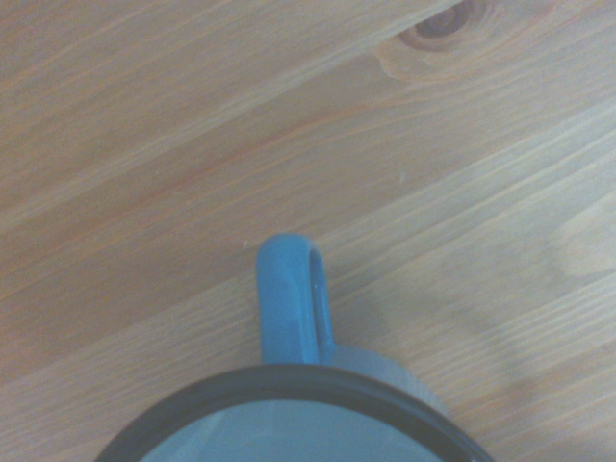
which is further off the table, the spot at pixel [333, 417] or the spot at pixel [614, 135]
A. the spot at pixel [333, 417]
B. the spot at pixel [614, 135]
A
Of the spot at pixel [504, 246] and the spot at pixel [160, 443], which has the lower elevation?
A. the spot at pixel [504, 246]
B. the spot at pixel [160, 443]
A
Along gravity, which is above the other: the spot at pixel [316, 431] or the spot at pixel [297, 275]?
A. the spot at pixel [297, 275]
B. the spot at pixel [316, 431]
B
